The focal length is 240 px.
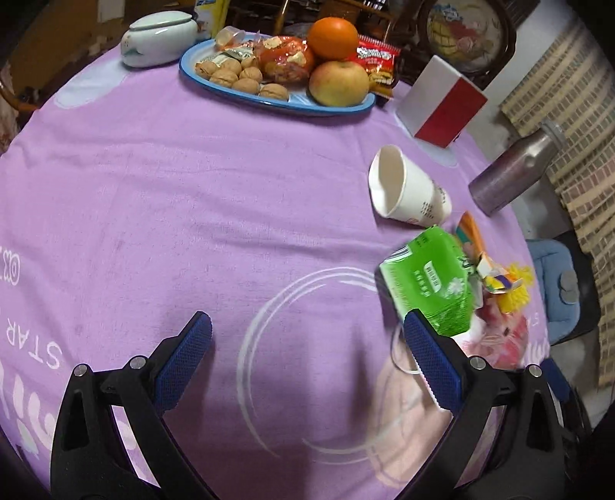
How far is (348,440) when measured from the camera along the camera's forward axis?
0.119 metres

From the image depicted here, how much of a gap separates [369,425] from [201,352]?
12.3 centimetres

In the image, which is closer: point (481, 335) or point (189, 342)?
point (189, 342)

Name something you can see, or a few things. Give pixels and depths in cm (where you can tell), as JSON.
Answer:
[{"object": "steel bottle", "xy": [511, 177]}, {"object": "red-and-white box", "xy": [442, 103], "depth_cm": 26.2}, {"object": "tipped white paper cup", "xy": [403, 192], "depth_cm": 18.3}, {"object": "green wrapper", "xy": [430, 280], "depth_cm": 15.1}, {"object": "white lidded bowl", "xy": [157, 36]}, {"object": "purple tablecloth", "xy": [192, 192], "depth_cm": 16.3}]

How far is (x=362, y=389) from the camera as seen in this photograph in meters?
0.139

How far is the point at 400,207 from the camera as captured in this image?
187 millimetres

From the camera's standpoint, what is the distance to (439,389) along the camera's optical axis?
0.068 m

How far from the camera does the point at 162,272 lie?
0.132 metres

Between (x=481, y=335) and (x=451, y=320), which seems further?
(x=481, y=335)

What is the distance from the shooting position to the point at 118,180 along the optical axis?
0.472ft

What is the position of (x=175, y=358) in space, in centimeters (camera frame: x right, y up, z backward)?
(-5.0, -4.2, -7.3)

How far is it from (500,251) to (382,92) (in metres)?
0.314

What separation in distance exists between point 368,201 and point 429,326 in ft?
0.488

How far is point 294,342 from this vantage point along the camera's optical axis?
14.2 centimetres

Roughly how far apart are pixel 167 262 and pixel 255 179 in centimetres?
9.6

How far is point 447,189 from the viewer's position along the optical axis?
11.45 inches

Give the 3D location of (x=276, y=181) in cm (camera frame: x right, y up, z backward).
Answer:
(-2.7, 5.6, -19.3)

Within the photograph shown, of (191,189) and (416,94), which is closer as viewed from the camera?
(191,189)
